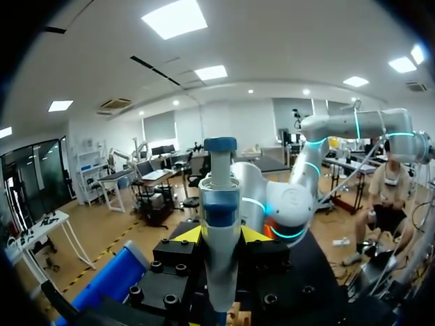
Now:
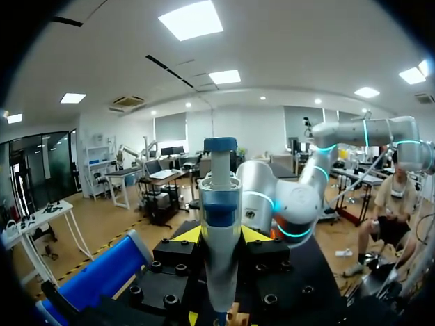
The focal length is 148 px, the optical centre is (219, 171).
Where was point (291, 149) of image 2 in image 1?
[281, 141]
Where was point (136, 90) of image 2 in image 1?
[123, 92]
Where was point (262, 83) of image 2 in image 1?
[249, 77]
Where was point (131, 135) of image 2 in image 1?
[121, 137]
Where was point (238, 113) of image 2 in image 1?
[226, 108]
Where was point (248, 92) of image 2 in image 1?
[236, 87]
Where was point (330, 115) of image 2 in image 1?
[320, 105]
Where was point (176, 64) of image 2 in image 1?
[161, 63]
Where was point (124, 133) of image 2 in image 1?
[113, 136]
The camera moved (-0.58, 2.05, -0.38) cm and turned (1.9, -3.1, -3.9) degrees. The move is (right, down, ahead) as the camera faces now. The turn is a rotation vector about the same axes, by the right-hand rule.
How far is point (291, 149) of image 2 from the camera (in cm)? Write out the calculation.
Same point in image 1: (281, 141)
Lens distortion: too large to triangulate
Depth: about 470.4 cm
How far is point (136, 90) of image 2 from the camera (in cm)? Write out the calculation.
Same point in image 1: (123, 92)
Lens distortion: too large to triangulate
Depth: about 269.6 cm
